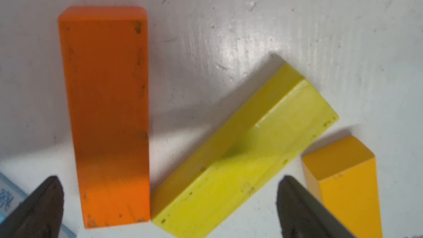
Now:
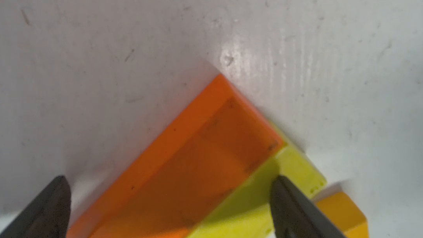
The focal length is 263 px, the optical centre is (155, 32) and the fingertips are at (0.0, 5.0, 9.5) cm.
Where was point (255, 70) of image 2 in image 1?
[275, 15]
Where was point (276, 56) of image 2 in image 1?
[294, 2]
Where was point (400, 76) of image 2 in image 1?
[406, 24]
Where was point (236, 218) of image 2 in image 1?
[251, 156]
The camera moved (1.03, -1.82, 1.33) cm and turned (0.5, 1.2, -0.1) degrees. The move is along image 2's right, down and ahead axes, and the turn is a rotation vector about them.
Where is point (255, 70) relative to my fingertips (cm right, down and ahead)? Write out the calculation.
Same point in image 1: (275, 15)
Lens distortion: small
With the camera's turn undone = (275, 15) rotated by (-0.5, -1.2, 0.1) degrees = (268, 18)
Shift in y = 18 - 70 = -52 px
Pixels from centre = 18 - 32 = -14 px
Depth = (focal length * move down - pixels from centre * move ahead) / shift = (263 * (-1.82) - (-14) * 1.33) / (-52) = (-478.66 - (-18.62)) / (-52) = -460.04 / (-52) = 8.8 cm
Right of the camera = (x - centre x) * depth / focal length = (255 - 155) * 8.8 / 263 = 3.3 cm
Down from the camera = (y - centre y) * depth / focal length = (70 - 32) * 8.8 / 263 = 1.3 cm
From the fingertips = (right, down, depth) - fingertips = (3.3, 1.3, 8.8) - (0.0, 5.0, 9.5) = (3.3, -3.7, -0.7) cm
If I closed now, would that point be between the fingertips? no
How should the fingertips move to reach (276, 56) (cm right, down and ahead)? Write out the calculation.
Same point in image 1: (294, 2)
Lens distortion: small, but non-square pixels can throw off triangulation
Depth by eye: about 9.3 cm
Right of the camera: about 4.3 cm
Down from the camera: about 0.7 cm
From the fingertips = (right, down, depth) - fingertips = (4.3, 0.7, 9.3) - (0.0, 5.0, 9.5) = (4.3, -4.3, -0.2) cm
If I closed now, would that point be between the fingertips? no
